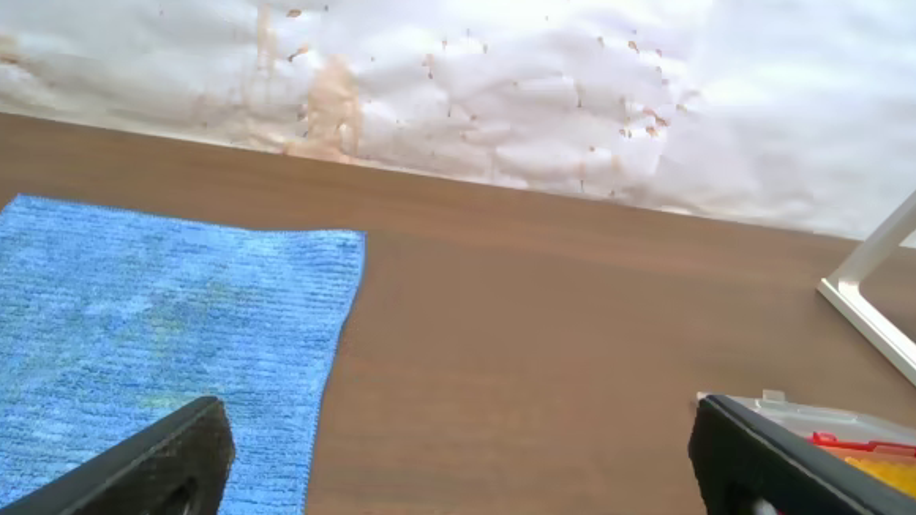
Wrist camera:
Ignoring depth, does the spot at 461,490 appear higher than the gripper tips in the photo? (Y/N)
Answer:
N
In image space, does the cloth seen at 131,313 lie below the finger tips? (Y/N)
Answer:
N
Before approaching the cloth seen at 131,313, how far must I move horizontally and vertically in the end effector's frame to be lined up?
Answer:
22.6 centimeters left, 12.4 centimeters down
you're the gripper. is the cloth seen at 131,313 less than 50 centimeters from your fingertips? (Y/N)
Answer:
Y
